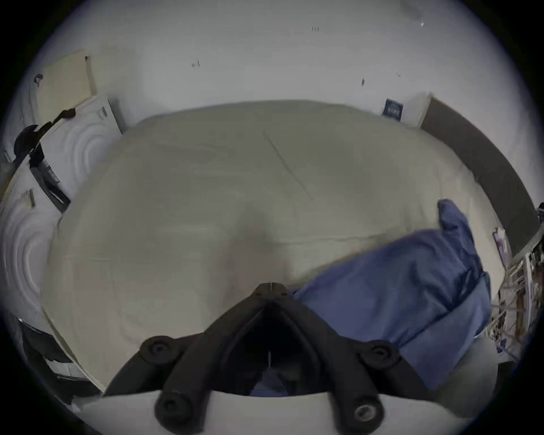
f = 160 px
- Is pixel (161,138) nearer to the camera than pixel (167,188), or the other way round?
= pixel (167,188)
- Is pixel (224,290) nearer to the camera than pixel (270,99), or the other way round?
= pixel (224,290)
- Is pixel (187,117) nearer to the camera than pixel (388,178), or the other way round?
= pixel (388,178)
